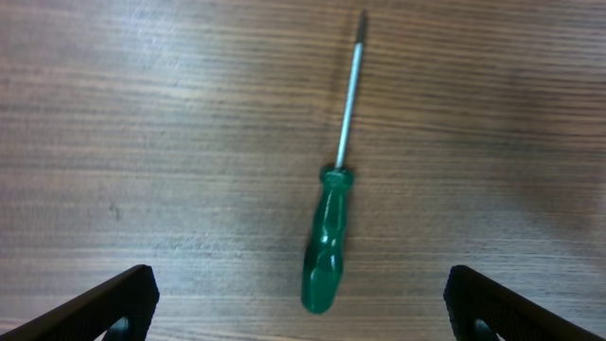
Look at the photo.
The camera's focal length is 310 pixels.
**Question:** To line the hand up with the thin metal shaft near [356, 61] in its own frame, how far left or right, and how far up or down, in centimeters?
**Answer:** right: 2.3 cm, then up: 5.7 cm

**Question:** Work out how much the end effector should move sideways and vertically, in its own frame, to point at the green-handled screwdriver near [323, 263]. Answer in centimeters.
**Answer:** right: 1.0 cm, then down: 2.7 cm

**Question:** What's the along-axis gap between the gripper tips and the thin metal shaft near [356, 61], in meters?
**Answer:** 0.066 m

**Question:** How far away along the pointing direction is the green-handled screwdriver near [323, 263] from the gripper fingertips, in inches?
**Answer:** 1.4 in

